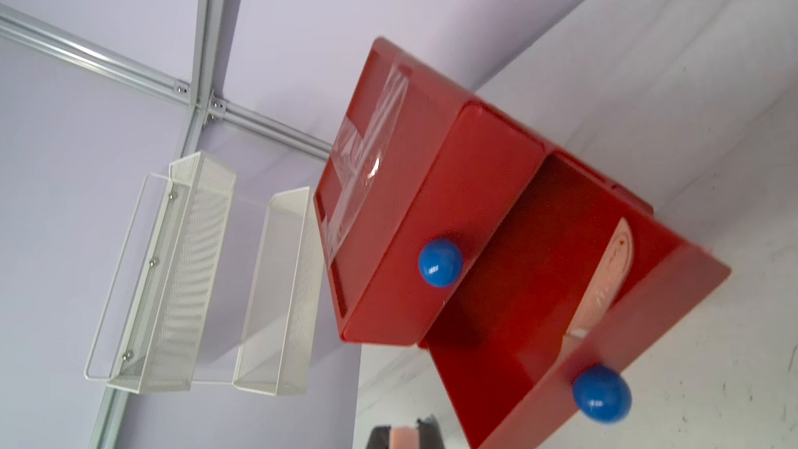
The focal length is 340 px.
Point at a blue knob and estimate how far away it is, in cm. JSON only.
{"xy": [602, 394], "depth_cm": 19.4}
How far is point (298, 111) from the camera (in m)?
0.69
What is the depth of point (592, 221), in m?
0.27
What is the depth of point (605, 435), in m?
0.29
